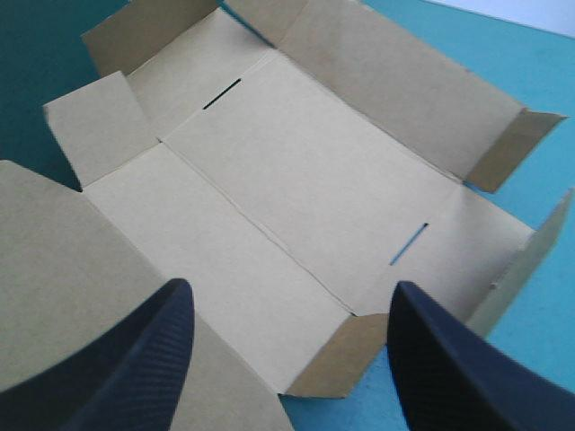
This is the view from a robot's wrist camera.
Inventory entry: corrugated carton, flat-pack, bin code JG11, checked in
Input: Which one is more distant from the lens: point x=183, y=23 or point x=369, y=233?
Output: point x=183, y=23
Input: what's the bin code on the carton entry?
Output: Bin code JG11
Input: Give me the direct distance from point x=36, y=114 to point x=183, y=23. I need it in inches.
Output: 7.9 in
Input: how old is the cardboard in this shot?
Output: The photo can't show how old the cardboard is.
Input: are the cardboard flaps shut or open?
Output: The flaps are open, leaving the inside in view.
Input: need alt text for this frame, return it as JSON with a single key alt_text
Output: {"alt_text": "An empty, unfolded cardboard box on a blue surface, with two dark gripper fingers at the bottom edge"}
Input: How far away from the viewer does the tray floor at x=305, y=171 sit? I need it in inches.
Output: 19.3 in
